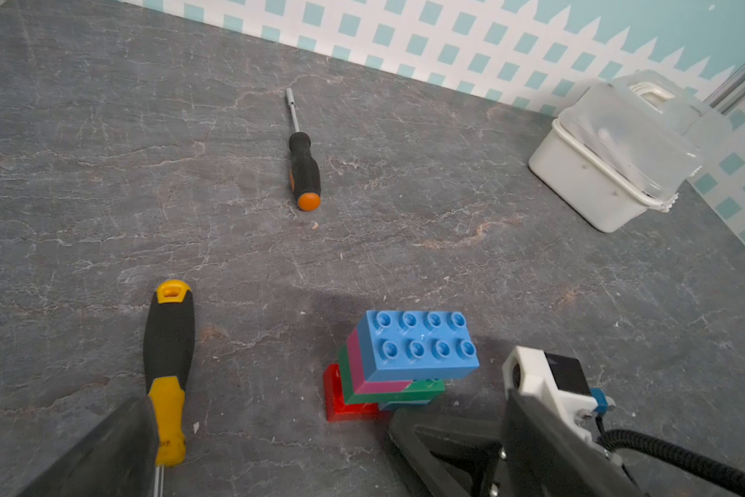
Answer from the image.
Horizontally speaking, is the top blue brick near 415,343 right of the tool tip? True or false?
True.

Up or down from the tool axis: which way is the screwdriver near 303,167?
Down.

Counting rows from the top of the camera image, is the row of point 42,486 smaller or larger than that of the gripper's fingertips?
Larger.

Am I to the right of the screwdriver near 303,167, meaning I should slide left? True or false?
True.

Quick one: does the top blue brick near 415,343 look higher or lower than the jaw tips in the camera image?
Higher.

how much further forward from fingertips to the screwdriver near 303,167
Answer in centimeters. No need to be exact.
29cm.

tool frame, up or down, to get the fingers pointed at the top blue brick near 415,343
Down.

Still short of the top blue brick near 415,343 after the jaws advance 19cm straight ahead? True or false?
False.

